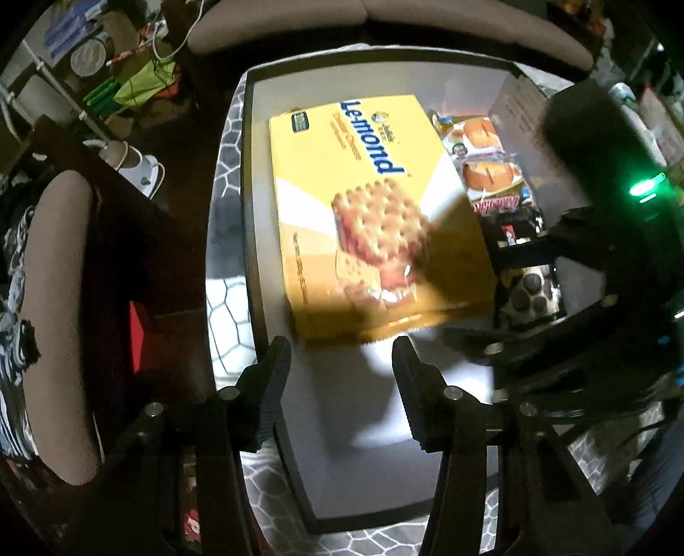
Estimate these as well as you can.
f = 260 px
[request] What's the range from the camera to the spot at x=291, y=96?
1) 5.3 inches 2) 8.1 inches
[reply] 2
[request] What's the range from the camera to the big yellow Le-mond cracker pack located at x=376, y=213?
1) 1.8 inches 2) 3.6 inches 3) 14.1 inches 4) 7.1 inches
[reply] 4
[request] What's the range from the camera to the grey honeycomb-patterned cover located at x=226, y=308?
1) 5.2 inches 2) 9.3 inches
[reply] 2
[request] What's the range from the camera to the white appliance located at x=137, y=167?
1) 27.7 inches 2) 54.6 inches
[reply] 1
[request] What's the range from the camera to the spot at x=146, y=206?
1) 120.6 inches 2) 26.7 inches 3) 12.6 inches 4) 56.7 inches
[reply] 2
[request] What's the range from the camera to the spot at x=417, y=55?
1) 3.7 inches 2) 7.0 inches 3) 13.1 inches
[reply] 2
